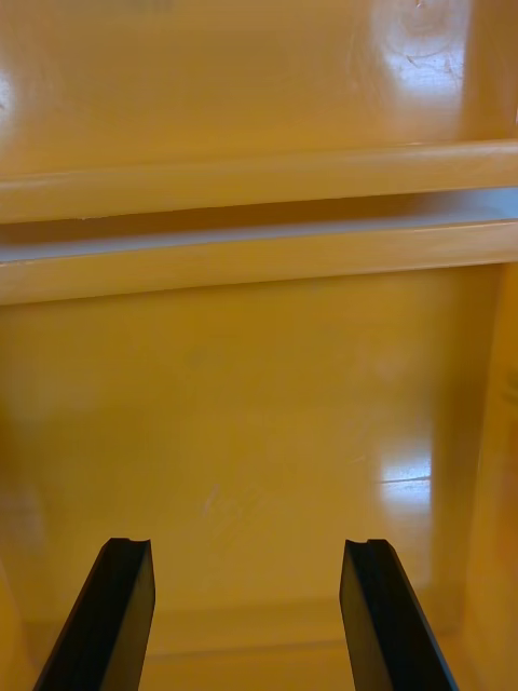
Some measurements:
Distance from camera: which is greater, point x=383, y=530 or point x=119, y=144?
That would be point x=383, y=530.

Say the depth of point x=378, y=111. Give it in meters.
0.192 meters, roughly.

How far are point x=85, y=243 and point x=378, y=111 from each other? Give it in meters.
0.142 meters

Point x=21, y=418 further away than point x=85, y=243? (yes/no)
yes

